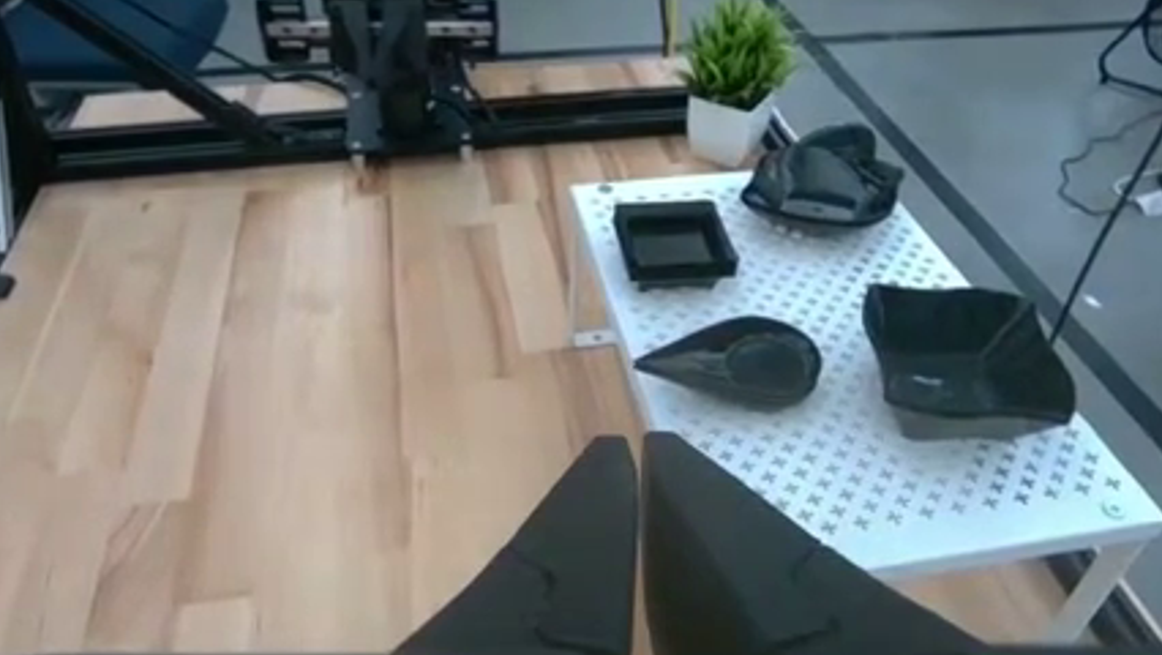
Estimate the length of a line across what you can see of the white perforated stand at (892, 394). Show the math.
Actual size ≈ 38.0 cm
Edge pixels: (580, 186), (1133, 555)
Size in pixels = sqrt((1133 - 580)^2 + (555 - 186)^2) = 665 px
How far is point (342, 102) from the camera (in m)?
0.953
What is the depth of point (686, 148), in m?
0.914
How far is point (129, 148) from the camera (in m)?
0.862
